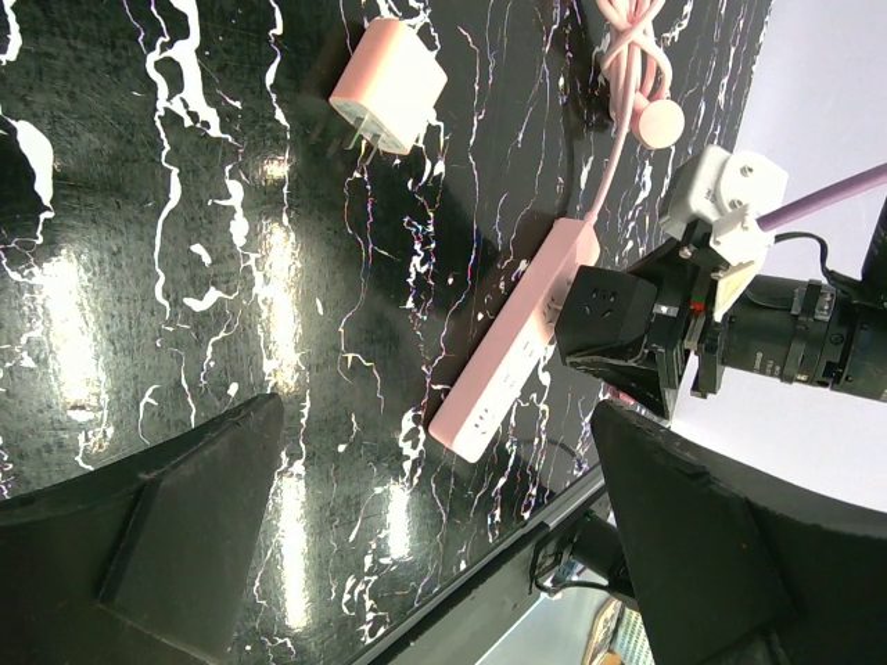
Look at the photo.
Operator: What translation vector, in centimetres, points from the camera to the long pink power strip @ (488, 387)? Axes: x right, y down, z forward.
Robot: (3.0, 3.5, 38.1)
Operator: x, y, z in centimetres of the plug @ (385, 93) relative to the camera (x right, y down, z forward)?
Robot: (-2.6, -10.8, 23.7)
